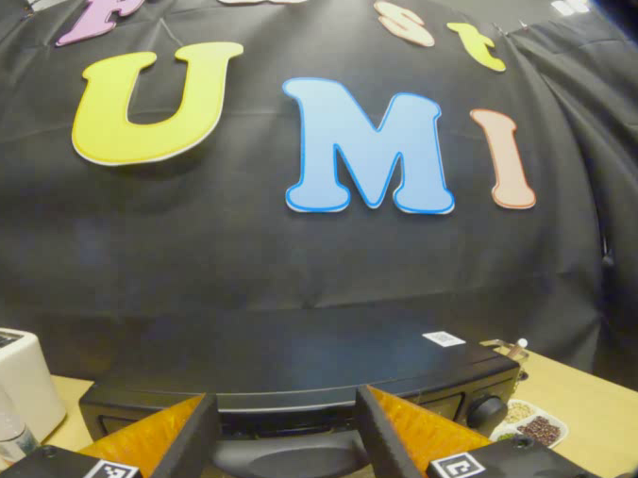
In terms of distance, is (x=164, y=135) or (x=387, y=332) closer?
(x=387, y=332)

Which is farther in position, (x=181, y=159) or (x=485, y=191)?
(x=485, y=191)

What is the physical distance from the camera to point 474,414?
191mm

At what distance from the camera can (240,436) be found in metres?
0.147

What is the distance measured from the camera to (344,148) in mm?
547

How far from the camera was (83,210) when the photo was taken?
16.61 inches

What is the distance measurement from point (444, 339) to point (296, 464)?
0.208 m

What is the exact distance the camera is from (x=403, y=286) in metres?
0.550

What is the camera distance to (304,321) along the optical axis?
1.152ft

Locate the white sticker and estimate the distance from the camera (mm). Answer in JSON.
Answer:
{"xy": [444, 339], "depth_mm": 275}

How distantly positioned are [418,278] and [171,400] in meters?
0.499

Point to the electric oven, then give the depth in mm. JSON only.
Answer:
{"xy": [294, 388], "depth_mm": 183}

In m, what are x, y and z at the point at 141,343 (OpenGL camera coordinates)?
(-0.177, -0.118, -0.248)

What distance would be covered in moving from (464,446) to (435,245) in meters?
0.533

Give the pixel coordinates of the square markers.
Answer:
(112, 474)

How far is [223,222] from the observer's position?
48.9 centimetres

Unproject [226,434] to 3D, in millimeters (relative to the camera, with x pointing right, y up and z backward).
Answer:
(-54, -139, -146)

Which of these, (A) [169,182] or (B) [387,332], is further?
(A) [169,182]

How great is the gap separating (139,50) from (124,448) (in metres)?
0.793

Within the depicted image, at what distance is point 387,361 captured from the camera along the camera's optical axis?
229 millimetres
